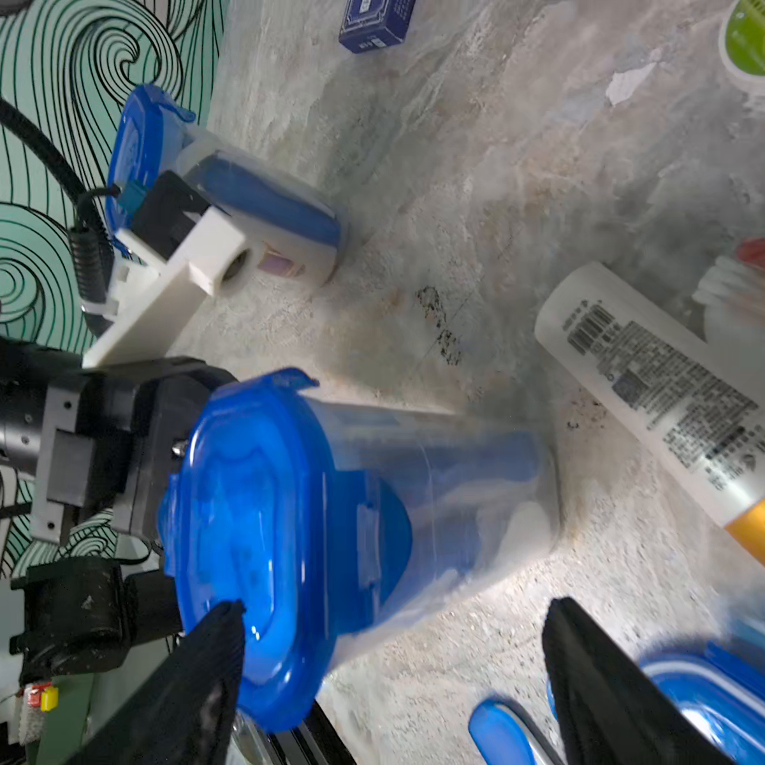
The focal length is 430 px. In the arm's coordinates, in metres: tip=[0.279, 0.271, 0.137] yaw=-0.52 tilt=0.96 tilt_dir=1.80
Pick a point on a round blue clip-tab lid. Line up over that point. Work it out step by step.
Round blue clip-tab lid: pixel (243, 498)
Spot straight below the gripper: (598, 545)
Gap right in the image ≈ -0.046 m
Gap up in the image ≈ 0.023 m
Image right, in the arm's axes = (cos(yaw), sin(yaw)) = (cos(-0.52), sin(-0.52)) = (0.868, -0.497)
Image up, in the arm's axes = (-sin(yaw), cos(yaw)) = (0.497, 0.868)
Move = gap right * image right + gap up * image up = -0.046 * (0.868, -0.497) + 0.023 * (0.497, 0.868) = (-0.028, 0.043) m
New position = tip + move = (0.279, 0.271) + (-0.028, 0.043) = (0.251, 0.314) m
Length of the move = sqrt((-0.028)^2 + 0.043^2) = 0.051 m
Already lined up (within 0.02 m)? 0.051 >= 0.02, so no
